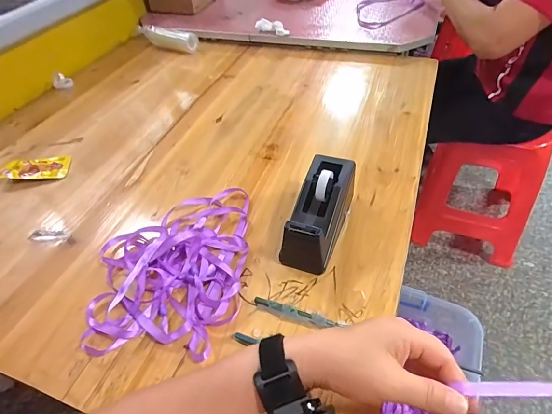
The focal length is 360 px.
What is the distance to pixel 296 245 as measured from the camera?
43.3 centimetres

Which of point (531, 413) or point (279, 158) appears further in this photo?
point (531, 413)

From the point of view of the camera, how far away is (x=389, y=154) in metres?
0.602

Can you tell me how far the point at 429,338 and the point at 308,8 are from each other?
1008 mm

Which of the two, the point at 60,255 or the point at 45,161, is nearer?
the point at 60,255

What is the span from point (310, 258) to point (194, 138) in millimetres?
360

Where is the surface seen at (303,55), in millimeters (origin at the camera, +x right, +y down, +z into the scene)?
(66, -367, 883)

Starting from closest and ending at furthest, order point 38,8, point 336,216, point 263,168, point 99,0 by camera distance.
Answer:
point 336,216
point 263,168
point 38,8
point 99,0

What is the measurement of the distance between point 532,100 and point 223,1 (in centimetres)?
93.5

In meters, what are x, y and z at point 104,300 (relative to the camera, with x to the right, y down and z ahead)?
(-0.204, 0.112, 0.434)

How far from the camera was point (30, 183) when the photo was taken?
0.648m

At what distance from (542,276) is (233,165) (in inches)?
47.38

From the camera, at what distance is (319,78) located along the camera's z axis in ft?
2.612

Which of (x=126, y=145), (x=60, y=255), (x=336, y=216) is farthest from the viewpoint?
(x=126, y=145)

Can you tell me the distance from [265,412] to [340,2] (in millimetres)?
1107

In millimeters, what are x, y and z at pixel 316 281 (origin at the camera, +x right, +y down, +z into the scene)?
(49, 90, 441)

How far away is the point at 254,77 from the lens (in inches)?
32.23

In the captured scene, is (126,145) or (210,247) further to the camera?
(126,145)

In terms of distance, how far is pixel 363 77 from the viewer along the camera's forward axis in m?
0.791

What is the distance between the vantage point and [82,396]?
0.372 m

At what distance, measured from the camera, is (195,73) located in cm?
86.8

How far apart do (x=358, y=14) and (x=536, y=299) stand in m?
1.056

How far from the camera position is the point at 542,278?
48.66 inches
